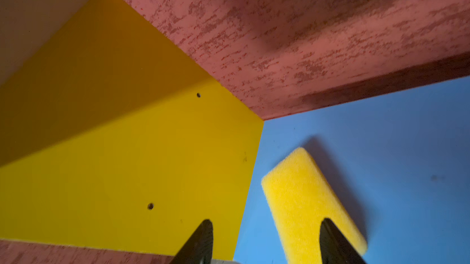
Input: In the approach direction, what's the distance between the fingertips and the pale yellow sponge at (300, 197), in mm?
Output: 83
Input: Would you need to slide right to line up with the blue board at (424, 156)? Yes or no?
Output: yes
Input: Which way to the pale yellow sponge from the tool tip, left or right?
Output: right
Input: how far forward must the claw go to be level with the blue board
(in mm)
Output: 76
